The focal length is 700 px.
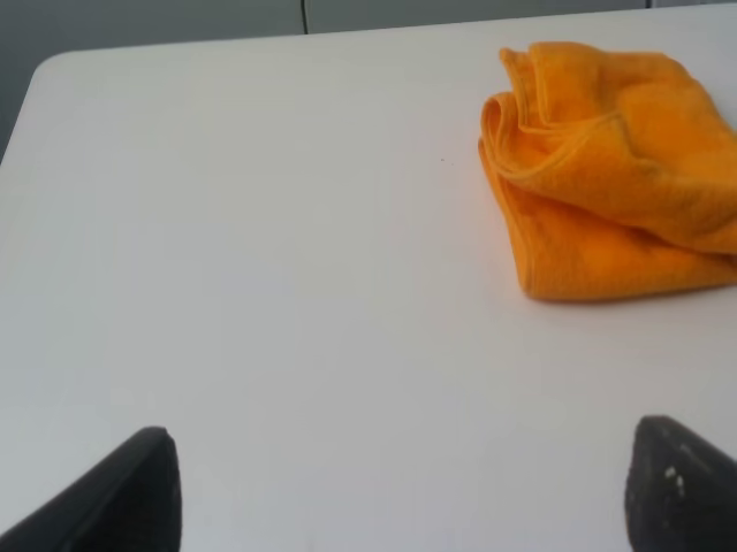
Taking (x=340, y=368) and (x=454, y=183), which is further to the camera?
(x=454, y=183)

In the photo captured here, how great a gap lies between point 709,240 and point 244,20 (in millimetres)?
554

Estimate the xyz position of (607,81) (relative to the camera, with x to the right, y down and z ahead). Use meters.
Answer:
(0.175, -0.140, 0.514)

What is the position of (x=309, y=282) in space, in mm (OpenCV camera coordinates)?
(-40, 6, 482)

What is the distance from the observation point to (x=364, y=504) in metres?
0.389

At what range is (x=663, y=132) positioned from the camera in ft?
1.623

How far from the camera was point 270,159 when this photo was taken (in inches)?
21.88

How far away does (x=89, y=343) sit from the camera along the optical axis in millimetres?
456

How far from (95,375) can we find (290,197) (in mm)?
188

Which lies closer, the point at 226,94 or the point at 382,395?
the point at 382,395

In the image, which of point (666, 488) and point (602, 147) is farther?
point (602, 147)

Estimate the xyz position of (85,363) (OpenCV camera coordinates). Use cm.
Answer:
(-17.8, 5.7, 44.6)

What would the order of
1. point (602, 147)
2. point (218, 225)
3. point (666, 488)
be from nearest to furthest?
point (666, 488), point (602, 147), point (218, 225)

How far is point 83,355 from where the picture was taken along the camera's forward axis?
45.0cm

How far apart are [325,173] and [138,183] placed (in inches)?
5.65

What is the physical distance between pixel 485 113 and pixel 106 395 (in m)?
0.317

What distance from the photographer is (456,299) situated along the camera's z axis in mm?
470

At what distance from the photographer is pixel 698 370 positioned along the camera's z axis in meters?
0.434

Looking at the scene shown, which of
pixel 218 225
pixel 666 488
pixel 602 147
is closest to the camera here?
pixel 666 488

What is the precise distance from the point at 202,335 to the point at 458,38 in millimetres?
369

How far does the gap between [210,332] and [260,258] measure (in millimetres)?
68

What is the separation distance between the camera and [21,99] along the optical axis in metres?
0.827

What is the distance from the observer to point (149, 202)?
53.0cm
